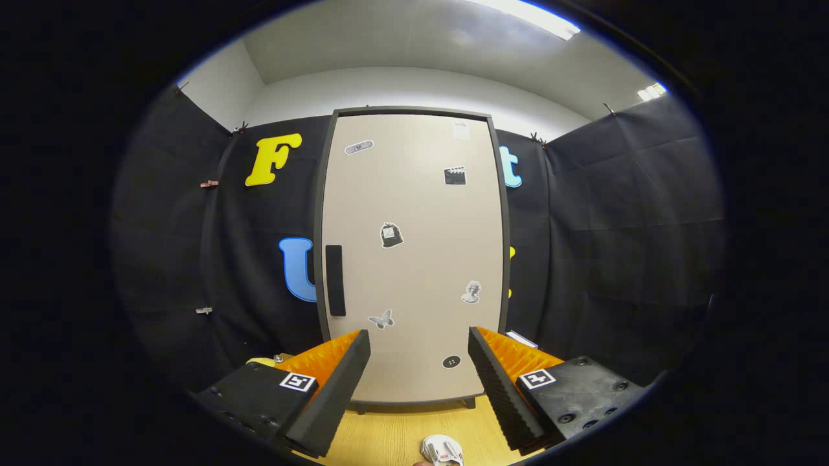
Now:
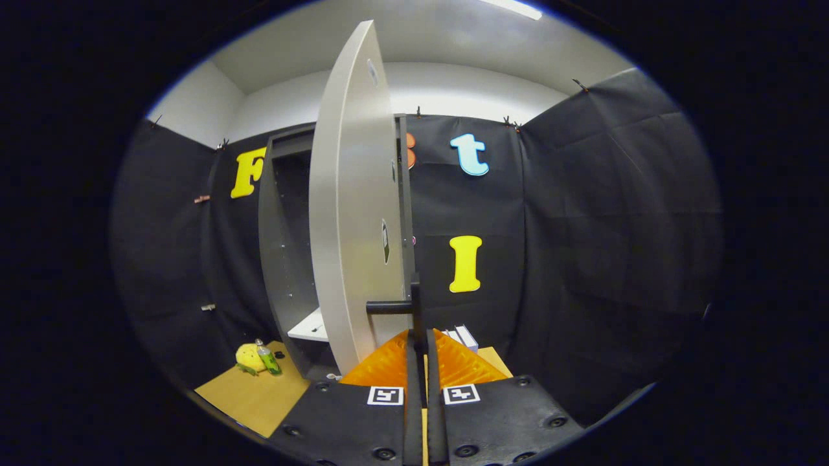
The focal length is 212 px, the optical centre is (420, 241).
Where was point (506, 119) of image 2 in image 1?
[534, 135]
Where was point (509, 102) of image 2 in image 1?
[531, 118]
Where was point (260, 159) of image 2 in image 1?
[285, 146]
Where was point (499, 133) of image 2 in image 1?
[528, 148]
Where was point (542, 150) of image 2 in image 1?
[567, 167]
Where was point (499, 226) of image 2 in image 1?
[528, 238]
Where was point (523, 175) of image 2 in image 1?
[548, 190]
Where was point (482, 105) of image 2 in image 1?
[511, 120]
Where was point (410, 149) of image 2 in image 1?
hidden
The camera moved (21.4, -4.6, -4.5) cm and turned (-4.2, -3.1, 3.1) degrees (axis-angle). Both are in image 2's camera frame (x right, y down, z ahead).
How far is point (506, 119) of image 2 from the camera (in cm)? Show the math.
Match in image 1: (534, 135)
Lens distortion: too large to triangulate
Depth ≈ 101.2 cm
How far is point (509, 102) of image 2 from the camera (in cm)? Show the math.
Match in image 1: (531, 118)
Lens distortion: too large to triangulate
Depth ≈ 102.3 cm
